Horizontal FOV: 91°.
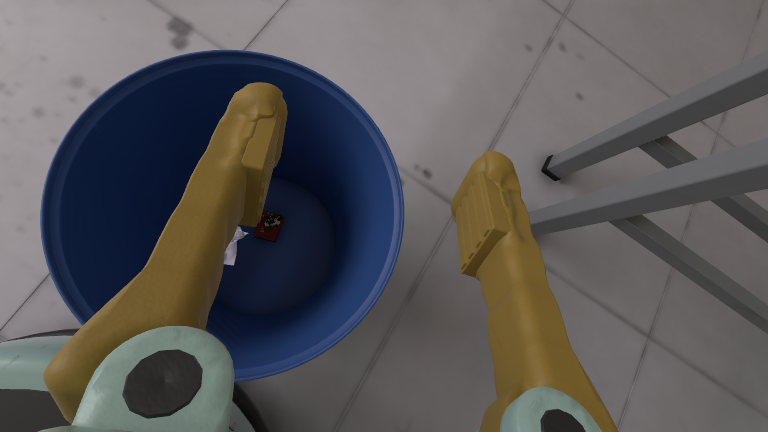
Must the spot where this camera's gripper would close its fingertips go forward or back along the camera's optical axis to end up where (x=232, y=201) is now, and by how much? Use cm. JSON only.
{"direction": "back", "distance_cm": 4.7}

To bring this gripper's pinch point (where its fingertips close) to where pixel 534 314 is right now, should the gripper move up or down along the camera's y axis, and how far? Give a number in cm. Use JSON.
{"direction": "down", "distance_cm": 4.3}

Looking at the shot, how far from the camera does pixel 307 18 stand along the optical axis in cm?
60.2

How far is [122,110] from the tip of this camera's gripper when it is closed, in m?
0.24

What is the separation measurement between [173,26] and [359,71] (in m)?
0.28

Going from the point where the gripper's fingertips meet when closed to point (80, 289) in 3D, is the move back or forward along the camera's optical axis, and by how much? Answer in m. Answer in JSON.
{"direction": "forward", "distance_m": 0.110}

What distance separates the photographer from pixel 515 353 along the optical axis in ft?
0.28

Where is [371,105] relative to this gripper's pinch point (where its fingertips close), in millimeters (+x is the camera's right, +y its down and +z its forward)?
(-17, -156, 467)

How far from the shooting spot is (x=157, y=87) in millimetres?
285

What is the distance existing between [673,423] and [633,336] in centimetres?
15.3

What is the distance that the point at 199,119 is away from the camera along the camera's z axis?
1.149 feet

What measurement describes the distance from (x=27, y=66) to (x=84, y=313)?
0.46 meters

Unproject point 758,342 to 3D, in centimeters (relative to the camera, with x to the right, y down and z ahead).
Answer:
(69.6, 23.5, 70.1)

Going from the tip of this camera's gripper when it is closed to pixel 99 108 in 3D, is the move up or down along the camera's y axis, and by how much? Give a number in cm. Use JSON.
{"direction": "up", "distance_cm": 5.4}

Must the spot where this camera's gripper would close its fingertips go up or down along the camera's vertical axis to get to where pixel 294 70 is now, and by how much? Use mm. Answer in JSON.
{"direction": "up", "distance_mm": 96}

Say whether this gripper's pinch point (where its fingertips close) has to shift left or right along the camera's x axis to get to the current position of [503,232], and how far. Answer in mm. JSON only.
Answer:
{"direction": "right", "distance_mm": 36}

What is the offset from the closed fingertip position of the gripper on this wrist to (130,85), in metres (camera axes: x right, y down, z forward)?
(-0.179, -0.073, 0.136)

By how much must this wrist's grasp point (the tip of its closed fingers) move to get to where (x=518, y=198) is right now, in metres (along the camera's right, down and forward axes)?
(0.047, 0.015, -0.010)

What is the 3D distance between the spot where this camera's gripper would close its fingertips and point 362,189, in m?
0.24

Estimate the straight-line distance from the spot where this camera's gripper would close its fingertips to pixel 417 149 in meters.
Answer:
0.48
